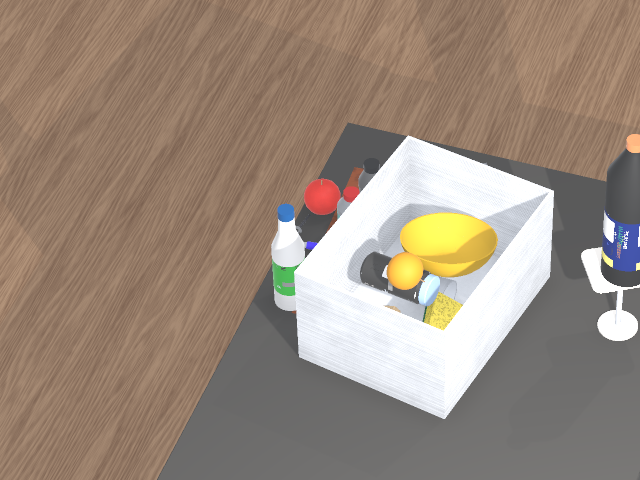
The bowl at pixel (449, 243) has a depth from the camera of 4.61 m.
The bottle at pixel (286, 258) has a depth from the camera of 4.53 m.
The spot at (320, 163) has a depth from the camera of 6.01 m.
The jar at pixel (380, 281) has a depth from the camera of 4.50 m.
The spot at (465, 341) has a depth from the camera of 4.38 m.
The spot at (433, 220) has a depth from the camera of 4.61 m.
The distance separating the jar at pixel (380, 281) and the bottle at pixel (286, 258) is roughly 0.18 m.
